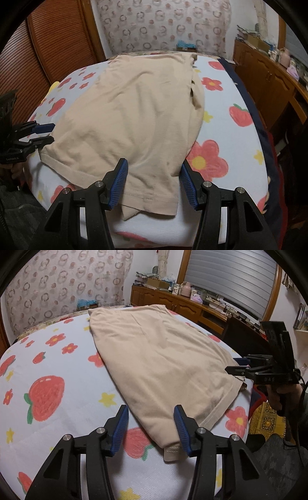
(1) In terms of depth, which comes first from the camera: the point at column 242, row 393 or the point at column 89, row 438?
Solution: the point at column 89, row 438
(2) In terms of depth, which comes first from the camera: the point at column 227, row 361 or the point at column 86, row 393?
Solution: the point at column 86, row 393
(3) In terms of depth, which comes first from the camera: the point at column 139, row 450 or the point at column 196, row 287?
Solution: the point at column 139, row 450
